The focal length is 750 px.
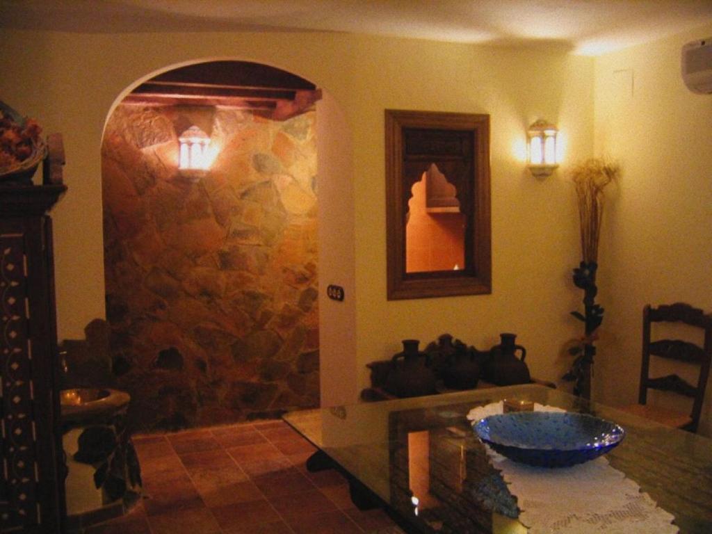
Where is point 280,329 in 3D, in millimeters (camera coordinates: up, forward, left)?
(-435, 5219, 527)

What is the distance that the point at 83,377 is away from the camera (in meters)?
3.58

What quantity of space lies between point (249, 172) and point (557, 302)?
220 cm

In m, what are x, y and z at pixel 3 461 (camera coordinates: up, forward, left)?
(-0.56, 2.15, 1.01)

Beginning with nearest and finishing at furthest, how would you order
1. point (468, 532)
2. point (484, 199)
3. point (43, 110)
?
1. point (468, 532)
2. point (43, 110)
3. point (484, 199)

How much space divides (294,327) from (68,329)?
6.43ft

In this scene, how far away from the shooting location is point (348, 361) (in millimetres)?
4145

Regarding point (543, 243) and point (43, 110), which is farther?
point (543, 243)

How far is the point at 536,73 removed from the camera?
170 inches

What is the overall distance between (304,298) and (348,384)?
4.01ft

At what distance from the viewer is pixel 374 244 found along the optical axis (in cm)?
402

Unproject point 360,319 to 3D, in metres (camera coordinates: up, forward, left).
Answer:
(-0.28, 4.01, -0.02)

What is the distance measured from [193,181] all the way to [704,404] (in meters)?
3.30

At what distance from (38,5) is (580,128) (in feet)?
9.77

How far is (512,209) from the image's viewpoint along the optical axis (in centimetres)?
431

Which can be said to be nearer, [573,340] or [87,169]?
[87,169]

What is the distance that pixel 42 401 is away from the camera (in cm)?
216

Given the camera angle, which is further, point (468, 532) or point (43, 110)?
point (43, 110)

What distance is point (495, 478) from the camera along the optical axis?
6.43 ft

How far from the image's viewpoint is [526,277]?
14.3ft

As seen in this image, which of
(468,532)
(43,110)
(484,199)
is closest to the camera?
(468,532)

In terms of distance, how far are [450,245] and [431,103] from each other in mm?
803

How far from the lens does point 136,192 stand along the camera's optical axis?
189 inches
